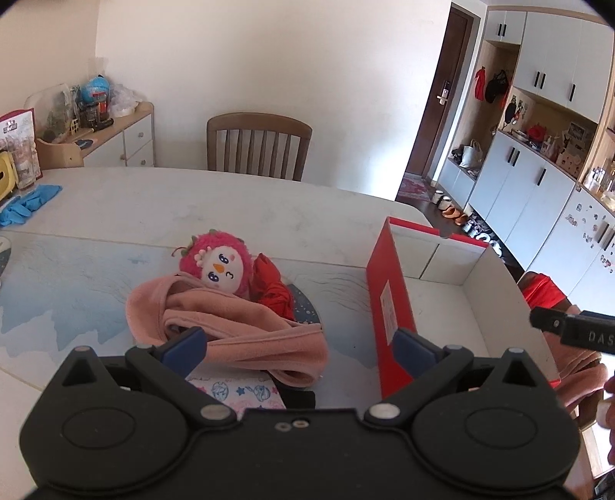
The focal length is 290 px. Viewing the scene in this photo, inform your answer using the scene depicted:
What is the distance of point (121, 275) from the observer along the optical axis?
1.190ft

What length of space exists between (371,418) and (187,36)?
135.6cm

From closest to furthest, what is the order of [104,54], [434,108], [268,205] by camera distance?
1. [268,205]
2. [104,54]
3. [434,108]

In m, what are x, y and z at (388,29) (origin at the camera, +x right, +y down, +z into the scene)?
(0.369, -0.989, 0.873)

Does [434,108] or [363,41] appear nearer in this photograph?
[363,41]

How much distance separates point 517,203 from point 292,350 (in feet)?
7.419

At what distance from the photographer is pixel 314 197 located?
2.034 feet

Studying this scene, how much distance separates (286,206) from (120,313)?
0.371 meters

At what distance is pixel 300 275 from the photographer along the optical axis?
429 mm

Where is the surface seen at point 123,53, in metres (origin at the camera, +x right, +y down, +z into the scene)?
(-0.799, -0.940, 0.837)

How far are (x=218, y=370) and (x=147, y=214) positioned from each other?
0.365m

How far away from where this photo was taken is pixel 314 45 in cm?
93.4

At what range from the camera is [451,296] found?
44.1cm

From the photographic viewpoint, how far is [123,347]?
28.2cm

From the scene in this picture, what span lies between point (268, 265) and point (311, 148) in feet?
3.337

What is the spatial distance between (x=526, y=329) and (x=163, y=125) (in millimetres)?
1433

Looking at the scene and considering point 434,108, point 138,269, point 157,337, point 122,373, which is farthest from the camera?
point 434,108

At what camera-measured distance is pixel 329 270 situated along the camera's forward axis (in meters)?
0.446

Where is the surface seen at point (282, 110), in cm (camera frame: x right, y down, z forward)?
(-8.4, -65.8, 112.0)

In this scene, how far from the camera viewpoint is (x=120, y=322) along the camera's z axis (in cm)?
30.6

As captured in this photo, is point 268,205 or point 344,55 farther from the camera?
point 344,55

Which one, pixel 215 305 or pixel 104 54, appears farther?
pixel 104 54

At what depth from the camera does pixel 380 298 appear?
360 millimetres
